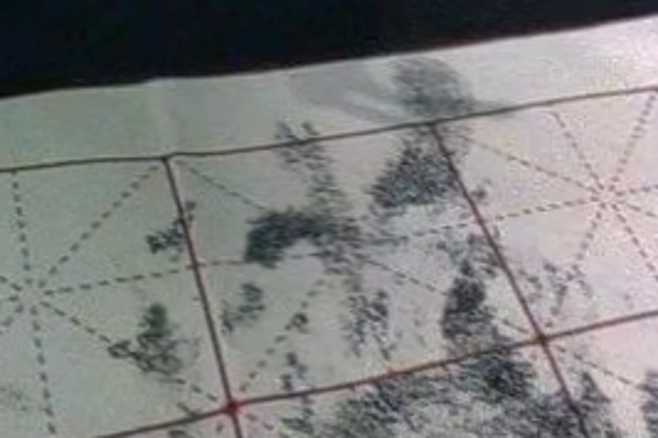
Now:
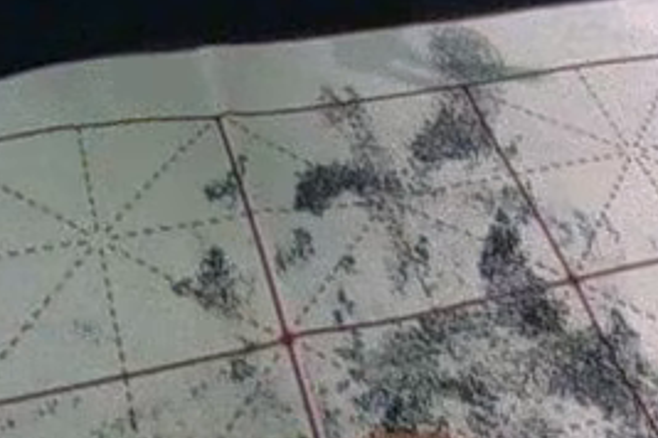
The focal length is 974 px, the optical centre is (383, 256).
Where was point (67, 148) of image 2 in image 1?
[1, 194]
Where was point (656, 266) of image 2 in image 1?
[630, 324]
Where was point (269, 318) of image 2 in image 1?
[213, 384]
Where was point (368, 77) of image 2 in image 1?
[328, 113]
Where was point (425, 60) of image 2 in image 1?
[389, 94]
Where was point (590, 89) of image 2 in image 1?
[564, 127]
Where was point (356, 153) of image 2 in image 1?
[312, 198]
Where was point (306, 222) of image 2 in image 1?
[257, 276]
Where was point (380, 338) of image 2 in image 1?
[332, 405]
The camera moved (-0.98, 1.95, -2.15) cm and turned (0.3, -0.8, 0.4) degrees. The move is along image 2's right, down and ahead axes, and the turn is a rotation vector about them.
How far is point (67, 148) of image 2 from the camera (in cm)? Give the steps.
In image 1: (1, 194)
Lens distortion: small
With the camera's turn undone = (1, 194) rotated by (-0.3, 0.8, -0.4) degrees = (16, 202)
Parallax in y = 202 − 148 = 54 px
Pixels from centre = 202 − 256 = -54 px
Depth = (focal length × move down − pixels from centre × move ahead) ÷ parallax = (974 × 1.95 − (-54) × (-2.15)) ÷ 54 = (1899.3 − 116.1) ÷ 54 = 1783.2 ÷ 54 = 33.0 cm
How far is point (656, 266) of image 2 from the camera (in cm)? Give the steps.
In image 1: (630, 324)
Lens distortion: small
With the camera's turn undone = (630, 324) rotated by (-0.3, 0.8, -0.4) degrees = (645, 328)
Parallax in y = 328 − 266 = 62 px
Pixels from centre = 328 − 256 = 72 px
Depth = (focal length × move down − pixels from centre × move ahead) ÷ parallax = (974 × 1.95 − 72 × (-2.15)) ÷ 62 = (1899.3 − (-154.8)) ÷ 62 = 2054.1 ÷ 62 = 33.1 cm
